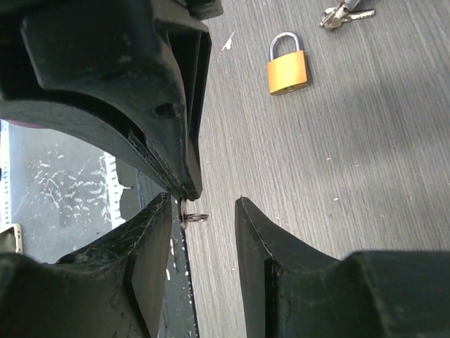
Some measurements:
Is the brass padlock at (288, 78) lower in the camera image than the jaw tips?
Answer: no
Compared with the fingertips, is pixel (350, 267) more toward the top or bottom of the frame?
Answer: bottom
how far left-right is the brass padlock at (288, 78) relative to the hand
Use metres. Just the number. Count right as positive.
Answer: 0.073
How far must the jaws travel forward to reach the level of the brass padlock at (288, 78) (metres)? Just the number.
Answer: 0.159
